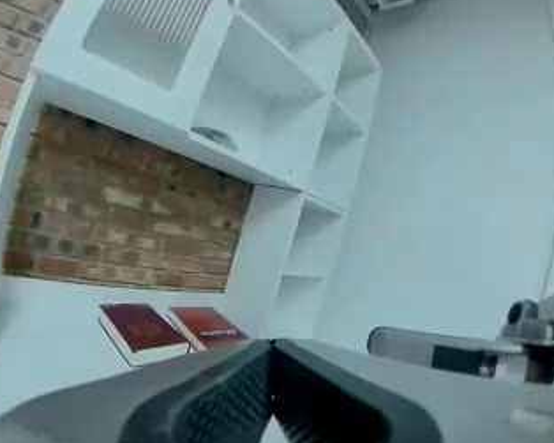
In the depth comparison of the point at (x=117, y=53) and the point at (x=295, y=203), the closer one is the point at (x=117, y=53).
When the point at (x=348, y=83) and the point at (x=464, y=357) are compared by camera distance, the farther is the point at (x=348, y=83).
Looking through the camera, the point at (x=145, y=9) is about 35.9 centimeters away.
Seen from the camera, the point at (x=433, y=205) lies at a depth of 102.1 centimeters.
